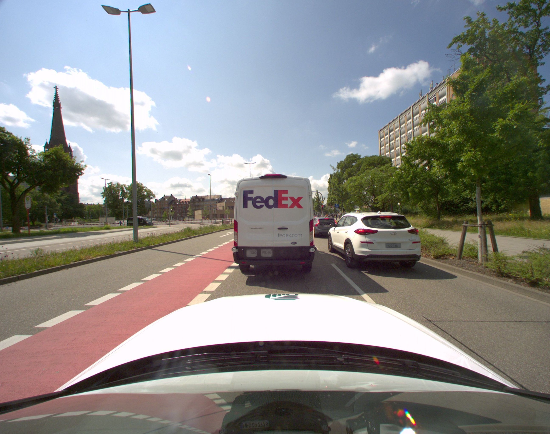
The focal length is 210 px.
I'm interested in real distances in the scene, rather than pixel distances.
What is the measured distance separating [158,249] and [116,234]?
690 inches

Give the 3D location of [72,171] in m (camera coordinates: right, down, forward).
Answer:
(-24.05, -5.14, 23.98)

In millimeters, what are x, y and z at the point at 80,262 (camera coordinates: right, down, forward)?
(-6441, 1505, 6695)

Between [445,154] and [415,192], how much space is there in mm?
11796

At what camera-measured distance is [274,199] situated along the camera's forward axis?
16.2 feet

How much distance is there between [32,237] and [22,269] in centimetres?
1934

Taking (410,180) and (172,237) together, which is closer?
(172,237)

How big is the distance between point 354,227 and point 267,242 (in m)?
2.73

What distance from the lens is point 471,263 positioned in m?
5.77

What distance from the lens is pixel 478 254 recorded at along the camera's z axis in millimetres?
5629

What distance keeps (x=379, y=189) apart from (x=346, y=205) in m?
6.20

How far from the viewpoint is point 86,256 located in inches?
285

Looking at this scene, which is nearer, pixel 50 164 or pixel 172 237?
pixel 172 237

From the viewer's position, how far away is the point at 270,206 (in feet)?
16.2

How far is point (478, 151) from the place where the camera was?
567 centimetres

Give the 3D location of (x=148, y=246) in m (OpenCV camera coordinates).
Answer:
(-6.39, 1.47, 10.11)

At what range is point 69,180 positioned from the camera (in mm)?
23528

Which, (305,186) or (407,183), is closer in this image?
(305,186)

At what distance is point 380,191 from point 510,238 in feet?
72.9

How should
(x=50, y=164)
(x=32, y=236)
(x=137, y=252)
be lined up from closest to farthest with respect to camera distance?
1. (x=137, y=252)
2. (x=32, y=236)
3. (x=50, y=164)

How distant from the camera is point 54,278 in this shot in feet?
17.3

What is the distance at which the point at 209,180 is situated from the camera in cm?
5328

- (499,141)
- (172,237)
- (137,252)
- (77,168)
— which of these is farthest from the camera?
(77,168)
